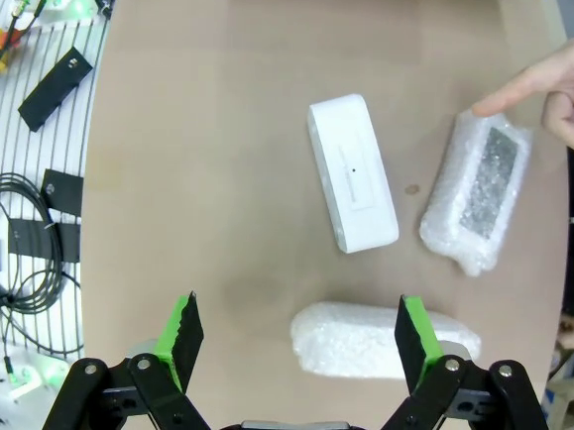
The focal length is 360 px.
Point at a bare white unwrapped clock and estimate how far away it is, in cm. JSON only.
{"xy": [352, 173], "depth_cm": 29.2}
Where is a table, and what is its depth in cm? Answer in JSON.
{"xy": [21, 203], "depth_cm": 49.2}
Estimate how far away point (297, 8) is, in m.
0.374
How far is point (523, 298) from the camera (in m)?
0.358
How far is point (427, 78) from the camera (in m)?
0.371
